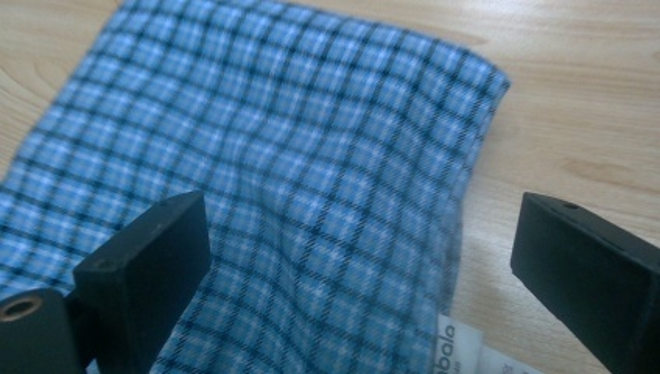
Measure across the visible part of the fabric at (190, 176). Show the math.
Actual size ≈ 14.7 cm
Edges: (31, 134), (458, 248)
Size in the image = √((458 - 31)² + (248 - 134)²) = 442 px
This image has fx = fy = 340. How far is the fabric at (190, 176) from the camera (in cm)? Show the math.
Depth = focal length × actual size / size in the image = 340 × 14.7 / 442 = 11.3 cm
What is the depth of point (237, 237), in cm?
10.7
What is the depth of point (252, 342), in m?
0.103
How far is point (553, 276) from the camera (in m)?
0.080
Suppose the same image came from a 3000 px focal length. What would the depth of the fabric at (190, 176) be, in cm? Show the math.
Depth = focal length × actual size / size in the image = 3000 × 14.7 / 442 = 99.8 cm
